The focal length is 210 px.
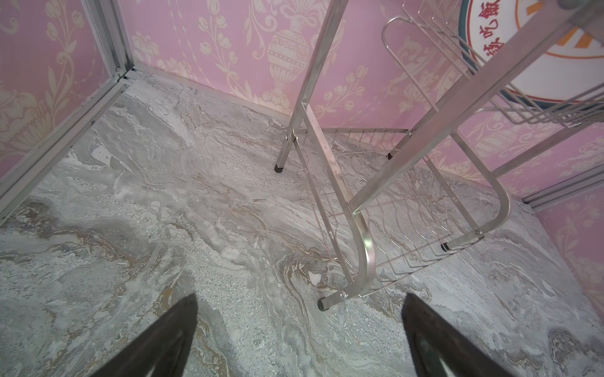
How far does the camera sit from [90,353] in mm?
209

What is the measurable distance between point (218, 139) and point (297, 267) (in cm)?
25.9

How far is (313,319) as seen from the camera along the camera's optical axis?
0.960ft

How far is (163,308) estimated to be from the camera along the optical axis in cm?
24.5

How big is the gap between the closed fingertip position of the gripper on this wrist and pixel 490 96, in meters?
0.14

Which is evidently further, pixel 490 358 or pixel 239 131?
pixel 239 131

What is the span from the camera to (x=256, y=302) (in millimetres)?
280

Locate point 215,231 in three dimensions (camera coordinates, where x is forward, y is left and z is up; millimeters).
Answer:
(309, 123, -64)

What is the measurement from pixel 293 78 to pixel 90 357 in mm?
489

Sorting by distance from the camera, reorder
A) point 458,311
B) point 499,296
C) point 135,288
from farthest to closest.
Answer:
1. point 499,296
2. point 458,311
3. point 135,288

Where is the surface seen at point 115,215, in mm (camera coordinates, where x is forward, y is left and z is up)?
(278, 241, -38)

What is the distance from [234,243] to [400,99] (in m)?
0.44

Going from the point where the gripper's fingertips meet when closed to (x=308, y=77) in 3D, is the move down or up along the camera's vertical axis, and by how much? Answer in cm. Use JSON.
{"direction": "up", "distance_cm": 17.5}

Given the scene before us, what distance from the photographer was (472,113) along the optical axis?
0.12 m

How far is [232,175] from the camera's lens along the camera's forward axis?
0.37 metres

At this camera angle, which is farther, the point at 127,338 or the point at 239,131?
the point at 239,131

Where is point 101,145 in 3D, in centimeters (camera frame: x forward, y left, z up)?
(31.9, 29.9, 5.6)

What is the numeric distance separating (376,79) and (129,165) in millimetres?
472

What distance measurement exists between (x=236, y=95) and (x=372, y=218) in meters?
0.40

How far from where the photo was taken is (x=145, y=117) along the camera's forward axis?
1.216ft

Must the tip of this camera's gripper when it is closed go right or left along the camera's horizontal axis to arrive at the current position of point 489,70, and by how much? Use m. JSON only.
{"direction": "right", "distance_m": 0.096}

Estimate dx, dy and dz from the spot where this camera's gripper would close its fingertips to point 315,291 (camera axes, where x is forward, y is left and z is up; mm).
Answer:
(220, -24, -97)

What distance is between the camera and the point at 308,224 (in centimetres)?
36.8

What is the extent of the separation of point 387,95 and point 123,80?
0.54 meters

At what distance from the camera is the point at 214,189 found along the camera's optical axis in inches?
13.53

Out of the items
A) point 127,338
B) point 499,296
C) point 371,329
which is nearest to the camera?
point 127,338

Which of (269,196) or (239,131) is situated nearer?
(269,196)
